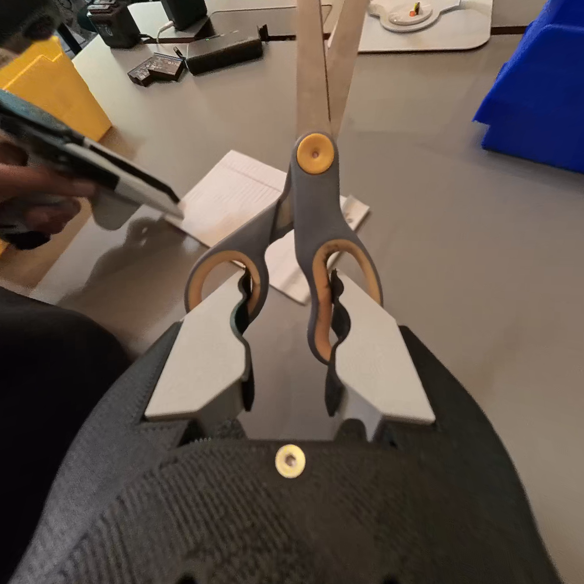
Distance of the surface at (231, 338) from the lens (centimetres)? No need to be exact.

8 cm.

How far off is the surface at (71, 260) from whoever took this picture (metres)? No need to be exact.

0.30 m.

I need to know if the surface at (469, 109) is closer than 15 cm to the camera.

Nope.

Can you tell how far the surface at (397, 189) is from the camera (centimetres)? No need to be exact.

27 cm.

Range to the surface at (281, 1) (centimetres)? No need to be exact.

48 cm.

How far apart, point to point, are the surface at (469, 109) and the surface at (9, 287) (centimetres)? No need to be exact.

60 cm.

